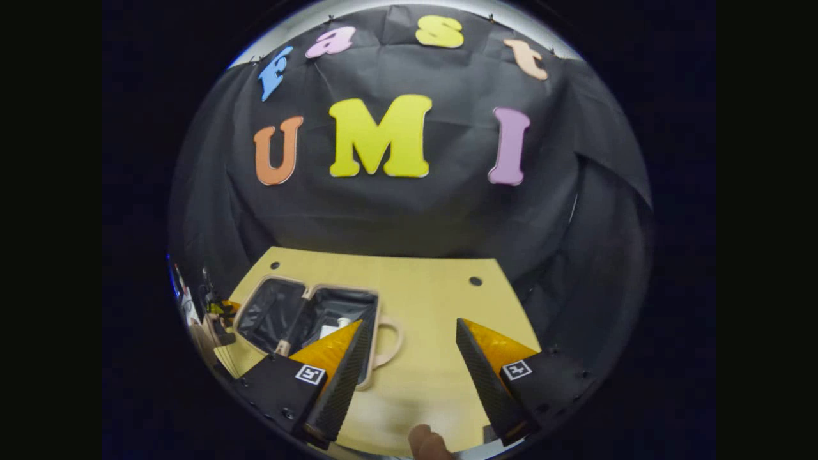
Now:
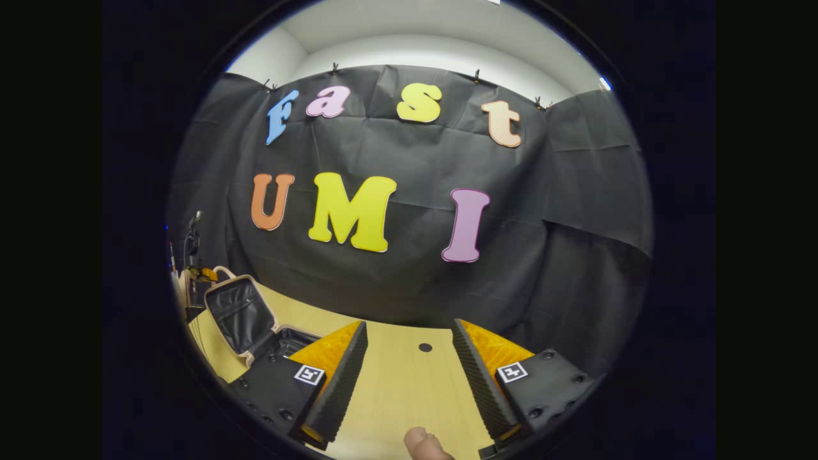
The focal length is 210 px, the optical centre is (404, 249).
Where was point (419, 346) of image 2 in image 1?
[469, 280]
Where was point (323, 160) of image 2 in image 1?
[337, 90]
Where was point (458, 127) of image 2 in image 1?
[485, 54]
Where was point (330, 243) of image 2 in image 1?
[358, 177]
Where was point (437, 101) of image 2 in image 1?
[458, 31]
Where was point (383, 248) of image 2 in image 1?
[424, 171]
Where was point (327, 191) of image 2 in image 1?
[347, 119]
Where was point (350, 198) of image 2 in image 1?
[378, 121]
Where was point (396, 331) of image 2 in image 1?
[443, 266]
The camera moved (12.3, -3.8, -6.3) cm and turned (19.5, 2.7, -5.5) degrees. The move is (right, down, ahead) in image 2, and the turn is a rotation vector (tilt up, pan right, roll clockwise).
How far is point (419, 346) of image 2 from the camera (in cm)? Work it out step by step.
In image 1: (469, 280)
Lens distortion: too large to triangulate
Estimated depth ≈ 73.2 cm
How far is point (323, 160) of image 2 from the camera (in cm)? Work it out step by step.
In image 1: (337, 90)
Lens distortion: too large to triangulate
Estimated depth ≈ 76.2 cm
